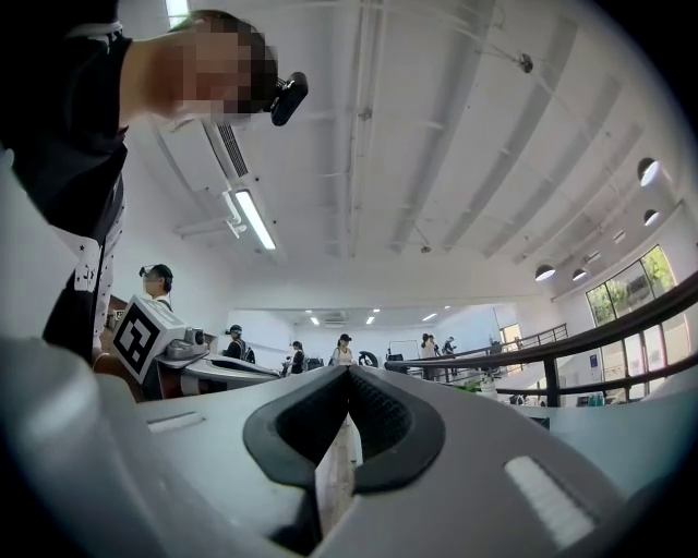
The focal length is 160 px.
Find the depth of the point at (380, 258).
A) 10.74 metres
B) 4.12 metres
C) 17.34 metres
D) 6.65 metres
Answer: B) 4.12 metres
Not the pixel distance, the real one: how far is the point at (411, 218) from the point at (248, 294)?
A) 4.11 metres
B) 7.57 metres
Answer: A) 4.11 metres
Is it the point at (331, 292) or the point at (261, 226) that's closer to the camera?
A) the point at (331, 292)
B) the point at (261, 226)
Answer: B) the point at (261, 226)
